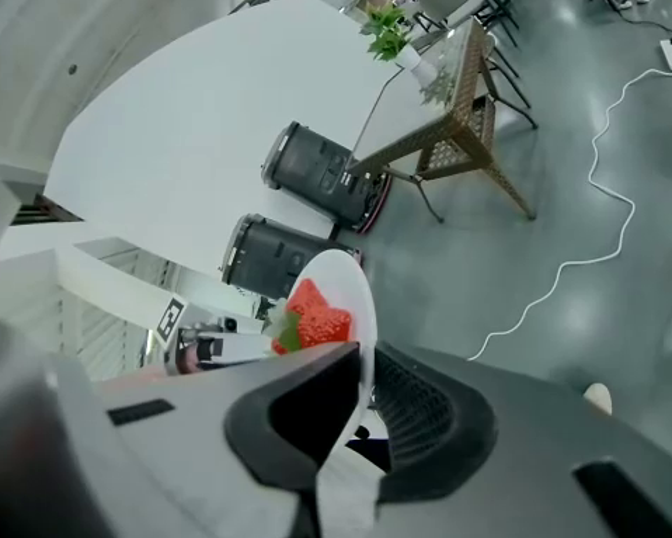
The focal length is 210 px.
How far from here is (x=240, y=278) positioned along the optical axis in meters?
1.575

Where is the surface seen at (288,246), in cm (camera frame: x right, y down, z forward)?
(-36.8, -16.8, 163.1)

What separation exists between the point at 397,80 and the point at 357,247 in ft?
4.688

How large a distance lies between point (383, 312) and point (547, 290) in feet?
3.186

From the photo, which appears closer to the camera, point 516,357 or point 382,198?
point 516,357

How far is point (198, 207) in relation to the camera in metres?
1.898

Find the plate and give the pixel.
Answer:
(345, 292)

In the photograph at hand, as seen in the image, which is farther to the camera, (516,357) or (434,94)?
(516,357)

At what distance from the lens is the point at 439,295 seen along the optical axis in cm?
101.9

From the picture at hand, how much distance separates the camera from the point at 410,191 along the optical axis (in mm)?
1482

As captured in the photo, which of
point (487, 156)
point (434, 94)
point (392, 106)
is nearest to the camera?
point (434, 94)

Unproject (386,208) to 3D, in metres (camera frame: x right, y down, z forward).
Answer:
(0.429, -0.519, 1.734)

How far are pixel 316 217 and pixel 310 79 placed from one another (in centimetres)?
155.2

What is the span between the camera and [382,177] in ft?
5.754

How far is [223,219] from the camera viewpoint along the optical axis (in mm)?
1993

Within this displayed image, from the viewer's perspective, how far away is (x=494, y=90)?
0.559 m

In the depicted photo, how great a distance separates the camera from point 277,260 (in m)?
1.601

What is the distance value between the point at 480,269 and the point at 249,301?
3.546m
